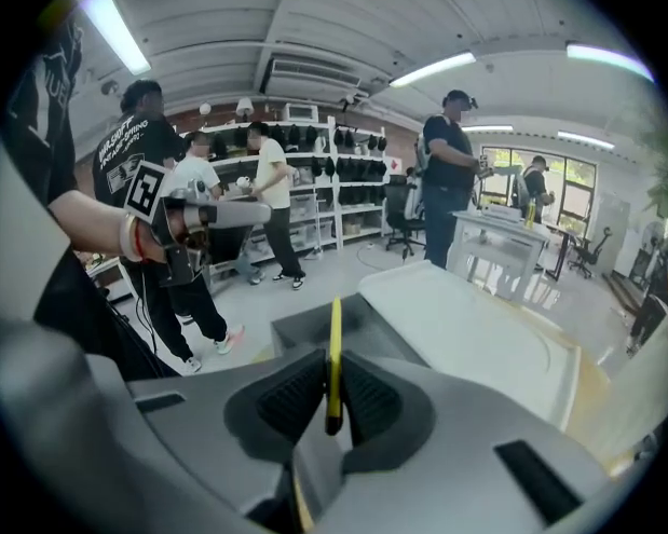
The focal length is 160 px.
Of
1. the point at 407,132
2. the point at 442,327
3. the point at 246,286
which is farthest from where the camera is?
the point at 407,132

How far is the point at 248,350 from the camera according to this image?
3.598 feet

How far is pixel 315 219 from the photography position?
7.994ft

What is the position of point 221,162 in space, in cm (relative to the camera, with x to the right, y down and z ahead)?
(-129.4, -120.7, 146.3)

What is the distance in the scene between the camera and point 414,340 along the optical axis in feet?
0.471

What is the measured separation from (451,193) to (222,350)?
2127mm

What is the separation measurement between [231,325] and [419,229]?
2610 millimetres

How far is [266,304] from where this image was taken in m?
1.580

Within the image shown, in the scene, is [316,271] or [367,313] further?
[316,271]

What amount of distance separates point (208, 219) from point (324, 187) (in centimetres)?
237.8

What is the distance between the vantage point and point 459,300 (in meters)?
0.183

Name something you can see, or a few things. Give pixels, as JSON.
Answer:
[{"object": "utility knife", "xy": [334, 350]}, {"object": "box", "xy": [302, 331]}]

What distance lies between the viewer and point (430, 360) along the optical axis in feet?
0.401

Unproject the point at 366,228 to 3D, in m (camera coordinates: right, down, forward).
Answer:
(0.672, -0.810, 3.276)

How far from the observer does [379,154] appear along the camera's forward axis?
8.222 feet

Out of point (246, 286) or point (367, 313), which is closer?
point (367, 313)

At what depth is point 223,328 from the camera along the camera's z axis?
40.26 inches

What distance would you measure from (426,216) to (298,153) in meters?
1.783
